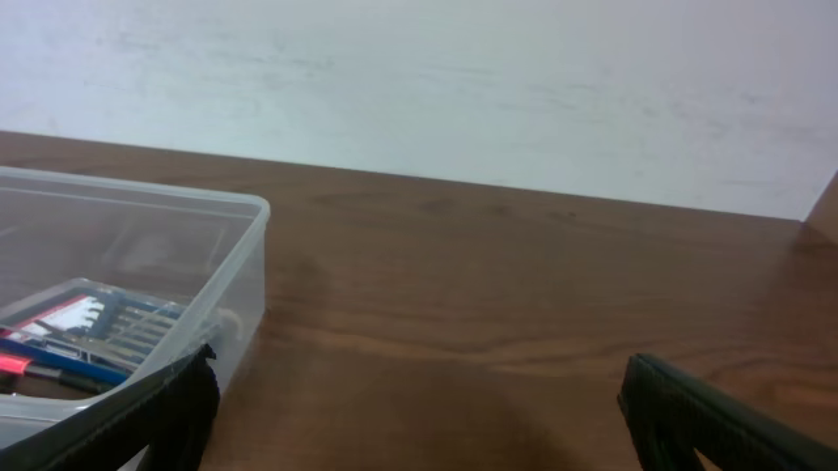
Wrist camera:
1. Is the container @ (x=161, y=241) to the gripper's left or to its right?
Left, that's it.
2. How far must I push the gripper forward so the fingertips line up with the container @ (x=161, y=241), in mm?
About 228 mm along the axis.
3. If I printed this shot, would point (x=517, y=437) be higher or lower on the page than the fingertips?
Point (x=517, y=437) is lower in the shot.
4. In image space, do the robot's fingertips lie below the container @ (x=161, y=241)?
Yes.
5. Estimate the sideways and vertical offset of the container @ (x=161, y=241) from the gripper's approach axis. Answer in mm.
It's 202 mm to the left and 73 mm down in the gripper's frame.
